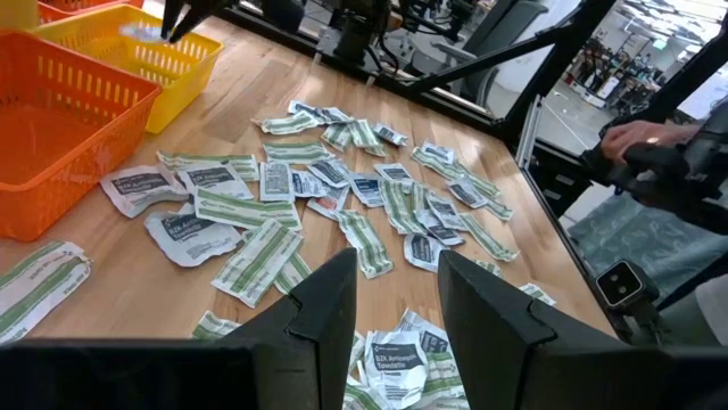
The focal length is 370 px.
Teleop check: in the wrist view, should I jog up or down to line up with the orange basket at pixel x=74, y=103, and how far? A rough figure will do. Up: 34 mm
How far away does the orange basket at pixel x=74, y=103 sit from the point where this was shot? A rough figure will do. Around 310 mm
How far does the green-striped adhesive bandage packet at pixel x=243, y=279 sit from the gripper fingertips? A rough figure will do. Around 189 mm
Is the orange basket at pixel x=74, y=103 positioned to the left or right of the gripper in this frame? Left
